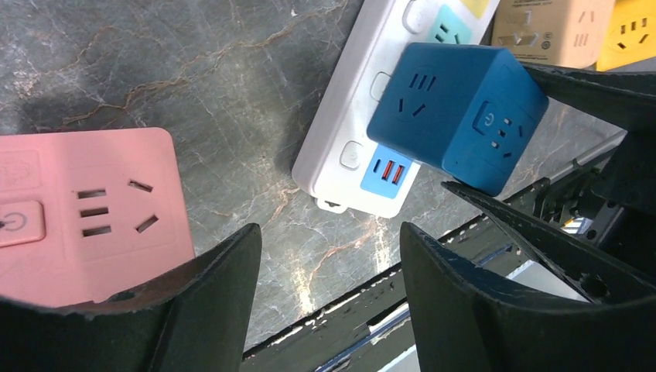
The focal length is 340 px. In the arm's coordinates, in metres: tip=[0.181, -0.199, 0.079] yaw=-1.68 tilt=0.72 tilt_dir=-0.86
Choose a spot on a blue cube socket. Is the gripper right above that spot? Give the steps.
Blue cube socket: pixel (463, 105)
Where the gripper would land: (269, 180)
Error right in the image ≈ 0.063 m
Error up in the image ≈ 0.050 m
Image right, in the arm's axes = (cos(yaw), sin(yaw)) = (cos(-1.68), sin(-1.68)) = (-0.109, -0.994)
Image up, in the arm's axes = (-sin(yaw), cos(yaw)) = (0.994, -0.109)
Move = error right × image right + error up × image up = 0.063 × (-0.109, -0.994) + 0.050 × (0.994, -0.109) = (0.043, -0.068) m
New position = tip + move = (0.181, -0.199) + (0.043, -0.068) = (0.224, -0.267) m
Distance to move = √(0.043² + (-0.068)²) = 0.080 m
Lined up (within 0.02 m)? 0.080 ≥ 0.02, so no
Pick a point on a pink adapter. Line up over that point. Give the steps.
Pink adapter: pixel (94, 224)
Where the gripper would land: (269, 180)
Error right in the image ≈ -0.083 m
Error up in the image ≈ 0.022 m (measured in the arm's xy plane; from this camera angle, the point appears below the landing spot)
Image right, in the arm's axes = (cos(yaw), sin(yaw)) = (cos(-1.68), sin(-1.68)) = (-0.109, -0.994)
Image up, in the arm's axes = (-sin(yaw), cos(yaw)) = (0.994, -0.109)
Move = error right × image right + error up × image up = -0.083 × (-0.109, -0.994) + 0.022 × (0.994, -0.109) = (0.031, 0.080) m
New position = tip + move = (0.181, -0.199) + (0.031, 0.080) = (0.212, -0.119) m
Distance to move = √(0.031² + 0.080²) = 0.086 m
Lined up to begin with (within 0.02 m)? 0.086 ≥ 0.02, so no
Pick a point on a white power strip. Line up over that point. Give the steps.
White power strip: pixel (340, 159)
Where the gripper would land: (269, 180)
Error right in the image ≈ 0.034 m
Error up in the image ≈ 0.015 m
Image right, in the arm's axes = (cos(yaw), sin(yaw)) = (cos(-1.68), sin(-1.68)) = (-0.109, -0.994)
Image up, in the arm's axes = (-sin(yaw), cos(yaw)) = (0.994, -0.109)
Move = error right × image right + error up × image up = 0.034 × (-0.109, -0.994) + 0.015 × (0.994, -0.109) = (0.011, -0.035) m
New position = tip + move = (0.181, -0.199) + (0.011, -0.035) = (0.192, -0.234) m
Distance to move = √(0.011² + (-0.035)²) = 0.037 m
Lined up to begin with (within 0.02 m)? 0.037 ≥ 0.02, so no
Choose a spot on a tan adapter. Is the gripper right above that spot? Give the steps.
Tan adapter: pixel (550, 30)
Where the gripper would land: (269, 180)
Error right in the image ≈ 0.188 m
Error up in the image ≈ 0.086 m
Image right, in the arm's axes = (cos(yaw), sin(yaw)) = (cos(-1.68), sin(-1.68)) = (-0.109, -0.994)
Image up, in the arm's axes = (-sin(yaw), cos(yaw)) = (0.994, -0.109)
Move = error right × image right + error up × image up = 0.188 × (-0.109, -0.994) + 0.086 × (0.994, -0.109) = (0.065, -0.196) m
New position = tip + move = (0.181, -0.199) + (0.065, -0.196) = (0.246, -0.395) m
Distance to move = √(0.065² + (-0.196)²) = 0.206 m
Lined up (within 0.02 m)? 0.206 ≥ 0.02, so no
